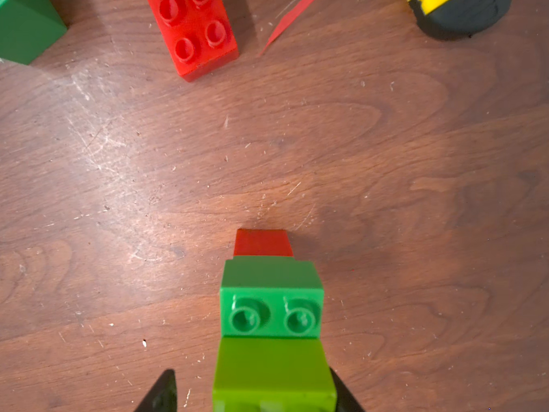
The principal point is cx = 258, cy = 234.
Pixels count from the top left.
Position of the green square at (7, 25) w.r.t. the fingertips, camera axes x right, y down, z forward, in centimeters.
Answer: (-10.6, -13.3, 2.3)
